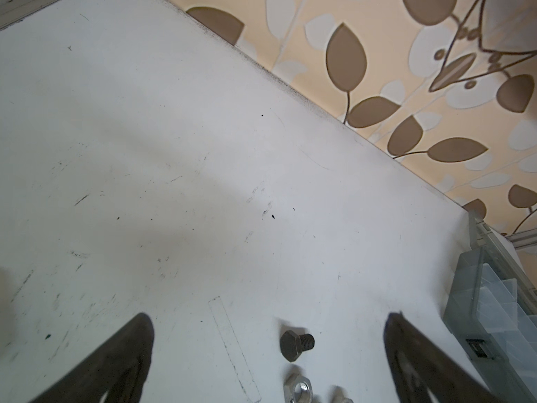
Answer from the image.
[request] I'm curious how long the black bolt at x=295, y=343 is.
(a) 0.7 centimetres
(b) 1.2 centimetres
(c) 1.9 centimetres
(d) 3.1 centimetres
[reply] d
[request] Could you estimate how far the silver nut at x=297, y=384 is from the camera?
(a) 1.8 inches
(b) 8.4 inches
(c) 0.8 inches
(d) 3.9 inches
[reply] b
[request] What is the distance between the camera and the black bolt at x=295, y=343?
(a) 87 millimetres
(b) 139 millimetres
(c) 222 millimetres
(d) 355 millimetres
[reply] c
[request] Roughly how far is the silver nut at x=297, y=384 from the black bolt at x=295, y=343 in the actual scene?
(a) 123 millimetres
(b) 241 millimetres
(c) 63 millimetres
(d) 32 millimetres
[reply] d
